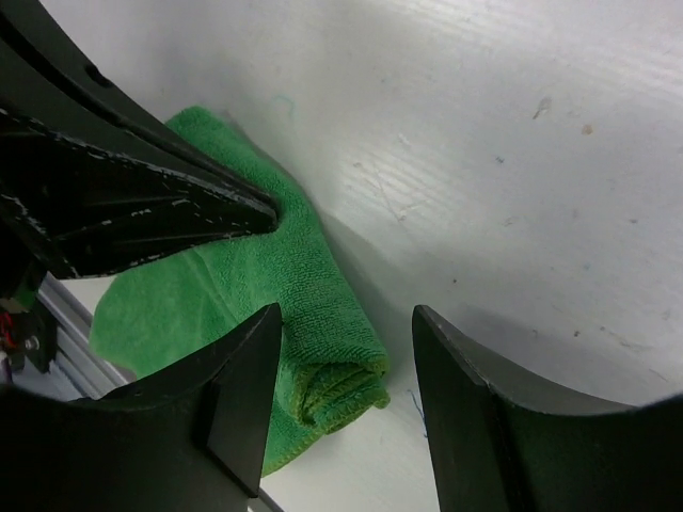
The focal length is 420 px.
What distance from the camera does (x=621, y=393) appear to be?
14.3 centimetres

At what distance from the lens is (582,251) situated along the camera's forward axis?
5.46 inches

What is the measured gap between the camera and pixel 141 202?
6.07 inches

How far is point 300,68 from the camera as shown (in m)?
0.177

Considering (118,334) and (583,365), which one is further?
(118,334)

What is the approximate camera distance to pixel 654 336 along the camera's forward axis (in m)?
0.134

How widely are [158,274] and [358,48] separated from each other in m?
0.165

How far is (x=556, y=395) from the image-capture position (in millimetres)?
70

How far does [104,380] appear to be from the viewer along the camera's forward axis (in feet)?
1.150

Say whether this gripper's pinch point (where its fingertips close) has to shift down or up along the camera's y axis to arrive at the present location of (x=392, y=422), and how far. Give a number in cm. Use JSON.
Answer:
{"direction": "down", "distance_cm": 5.9}

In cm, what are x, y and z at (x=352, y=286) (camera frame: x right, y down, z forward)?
(0.1, 1.1, 19.2)

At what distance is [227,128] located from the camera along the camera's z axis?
0.194m

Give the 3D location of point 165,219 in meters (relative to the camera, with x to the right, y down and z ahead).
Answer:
(-0.072, -0.017, 0.163)

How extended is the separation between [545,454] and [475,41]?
13.2cm

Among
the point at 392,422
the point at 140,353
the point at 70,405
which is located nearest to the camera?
the point at 70,405

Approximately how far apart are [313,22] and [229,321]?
0.145 m

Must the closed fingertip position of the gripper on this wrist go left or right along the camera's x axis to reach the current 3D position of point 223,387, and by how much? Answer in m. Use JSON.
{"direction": "left", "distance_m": 0.023}

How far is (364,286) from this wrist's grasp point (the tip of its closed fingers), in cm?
4.1

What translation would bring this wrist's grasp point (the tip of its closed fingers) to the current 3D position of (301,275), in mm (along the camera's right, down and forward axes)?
(-19, -13, 24)

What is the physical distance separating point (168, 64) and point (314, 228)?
125mm

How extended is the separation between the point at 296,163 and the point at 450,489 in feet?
0.474

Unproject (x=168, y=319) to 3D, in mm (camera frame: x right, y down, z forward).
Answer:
(-106, 33, 243)

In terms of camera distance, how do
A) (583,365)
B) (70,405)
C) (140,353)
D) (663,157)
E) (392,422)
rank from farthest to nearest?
(140,353)
(392,422)
(583,365)
(663,157)
(70,405)

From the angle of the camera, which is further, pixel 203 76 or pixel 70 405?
pixel 203 76

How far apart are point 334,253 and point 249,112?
0.078m

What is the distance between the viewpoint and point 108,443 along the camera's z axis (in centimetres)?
4.9
